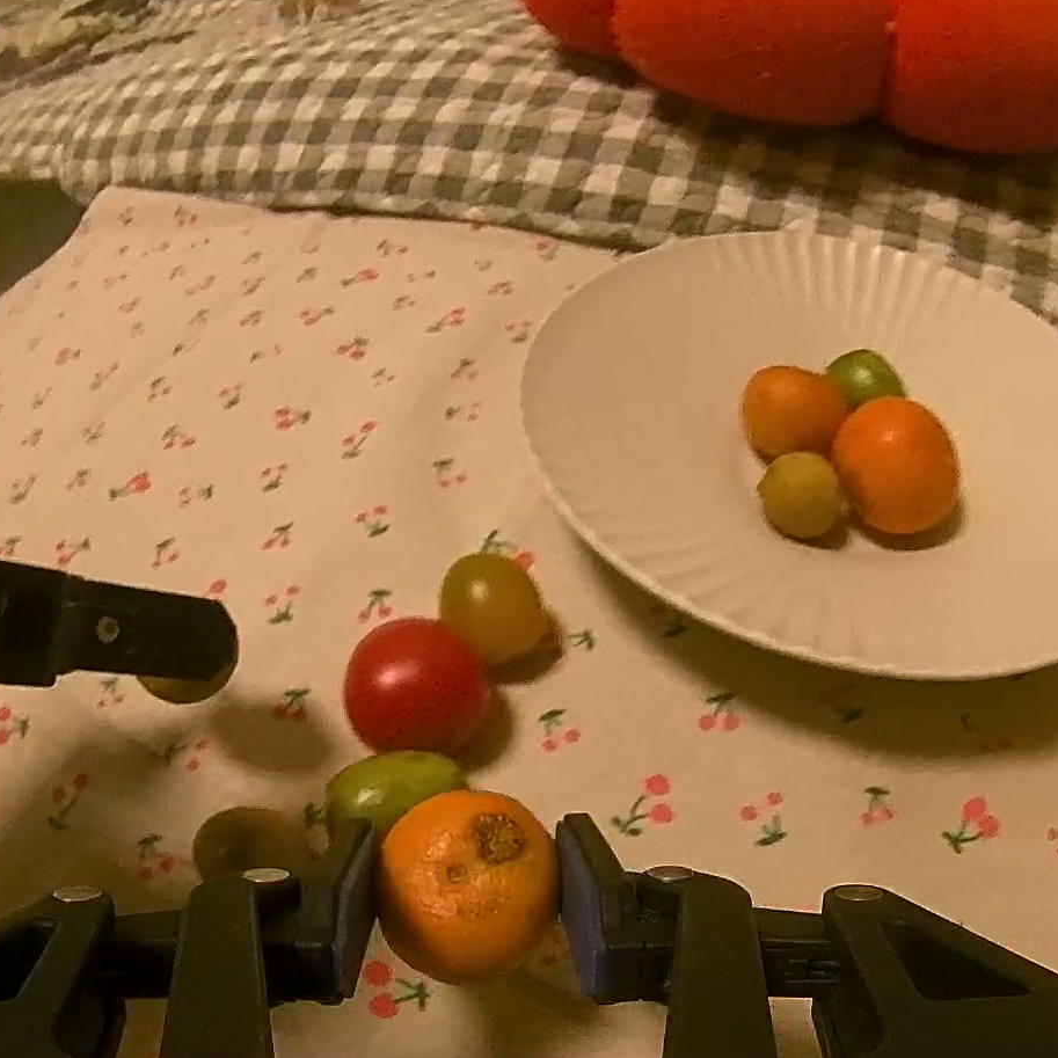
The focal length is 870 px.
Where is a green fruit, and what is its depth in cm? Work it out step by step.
Location: (384, 788)
Endpoints: (325, 822), (443, 756)
Size in pixels = sqrt((443 - 325)^2 + (822 - 756)^2) = 135 px
True size: about 3.3 cm
Depth = focal length * true size / size in pixels = 870 * 3.3 / 135 = 21.3 cm
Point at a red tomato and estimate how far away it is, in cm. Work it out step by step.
Location: (415, 684)
Endpoints: (343, 681), (493, 688)
Size in pixels = sqrt((493 - 343)^2 + (688 - 681)^2) = 150 px
True size: about 3.8 cm
Depth = focal length * true size / size in pixels = 870 * 3.8 / 150 = 22.0 cm
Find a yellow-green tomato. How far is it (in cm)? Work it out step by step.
Location: (494, 608)
Endpoints: (452, 565), (537, 647)
Size in pixels = sqrt((537 - 452)^2 + (647 - 565)^2) = 118 px
True size: about 3.3 cm
Depth = focal length * true size / size in pixels = 870 * 3.3 / 118 = 24.3 cm
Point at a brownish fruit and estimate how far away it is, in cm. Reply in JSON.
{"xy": [245, 840], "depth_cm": 19.8}
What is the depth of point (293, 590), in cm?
26.7
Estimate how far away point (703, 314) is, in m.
0.297
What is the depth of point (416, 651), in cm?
21.4
